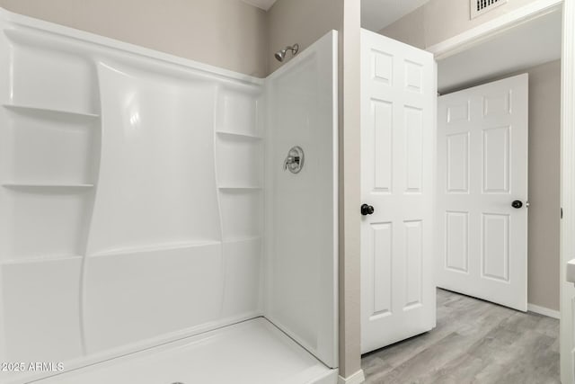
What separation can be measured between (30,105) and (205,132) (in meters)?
0.88

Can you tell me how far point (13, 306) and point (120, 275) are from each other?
450 mm

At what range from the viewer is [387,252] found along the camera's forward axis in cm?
186

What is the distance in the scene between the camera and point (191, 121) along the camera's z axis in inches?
71.9

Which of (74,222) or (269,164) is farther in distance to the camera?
(269,164)

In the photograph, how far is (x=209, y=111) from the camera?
1882 millimetres

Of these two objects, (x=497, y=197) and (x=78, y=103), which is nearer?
(x=78, y=103)

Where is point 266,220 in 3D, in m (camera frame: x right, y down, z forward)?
(-0.16, 0.22, 2.12)

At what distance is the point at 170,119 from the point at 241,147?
510mm

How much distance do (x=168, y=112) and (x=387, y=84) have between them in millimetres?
1445

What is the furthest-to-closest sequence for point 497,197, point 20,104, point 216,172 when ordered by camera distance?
point 497,197, point 216,172, point 20,104

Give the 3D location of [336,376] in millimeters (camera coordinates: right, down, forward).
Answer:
(264, 992, 1491)

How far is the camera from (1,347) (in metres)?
1.30

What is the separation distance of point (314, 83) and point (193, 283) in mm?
1484

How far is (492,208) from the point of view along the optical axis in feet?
8.84

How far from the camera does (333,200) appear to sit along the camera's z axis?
59.9 inches

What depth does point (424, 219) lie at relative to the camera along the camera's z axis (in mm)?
2023

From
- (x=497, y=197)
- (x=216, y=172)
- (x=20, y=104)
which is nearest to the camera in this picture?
(x=20, y=104)

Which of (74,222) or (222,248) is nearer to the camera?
(74,222)

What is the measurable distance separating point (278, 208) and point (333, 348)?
3.08ft

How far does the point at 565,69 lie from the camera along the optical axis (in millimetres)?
1471

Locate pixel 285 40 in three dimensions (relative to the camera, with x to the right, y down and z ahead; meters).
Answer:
(-0.02, -1.08, 1.97)

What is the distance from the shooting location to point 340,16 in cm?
154
